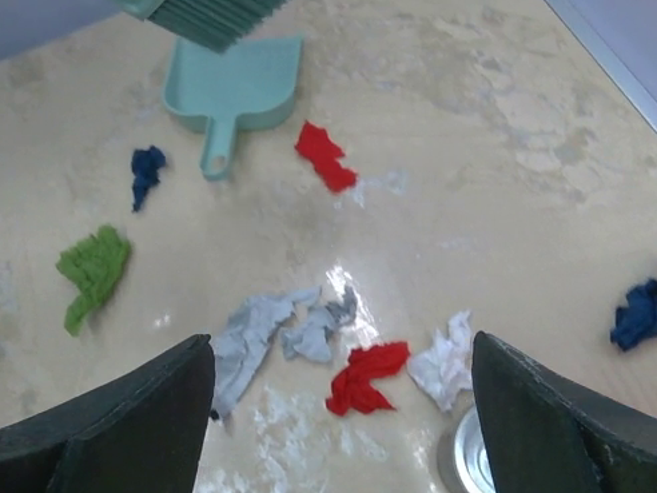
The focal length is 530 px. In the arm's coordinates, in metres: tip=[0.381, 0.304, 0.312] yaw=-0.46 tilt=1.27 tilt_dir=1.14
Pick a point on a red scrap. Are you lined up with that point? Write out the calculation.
Red scrap: at (314, 146)
Where the gripper would land if lowered straight down: (369, 443)
Offset right in the image ≈ -0.051 m
Offset up in the image ≈ 0.283 m
Image right, in the arm's axes = (cos(yaw), sin(yaw)) = (cos(-0.46), sin(-0.46)) = (0.896, -0.444)
Image up, in the arm's axes = (-sin(yaw), cos(yaw)) = (0.444, 0.896)
Move = offset right · image right + offset up · image up = -0.051 · (0.896, -0.444) + 0.283 · (0.444, 0.896) = (0.080, 0.276) m
Goal = tip + move = (0.381, 0.304) + (0.080, 0.276) = (0.461, 0.580) m
Distance to move = √(0.080² + 0.276²) = 0.287 m
Lined up (within 0.02 m)? 0.287 ≥ 0.02, so no
